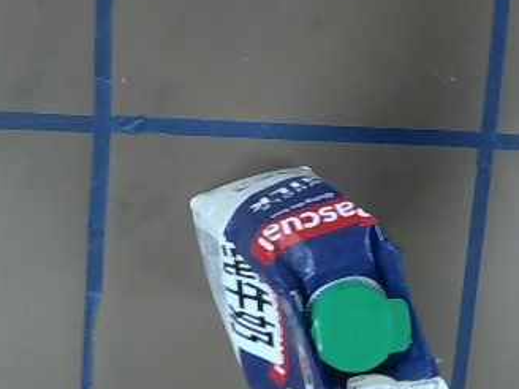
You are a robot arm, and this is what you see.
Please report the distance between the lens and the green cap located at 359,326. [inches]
~10.1 inches
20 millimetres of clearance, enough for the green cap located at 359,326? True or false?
false
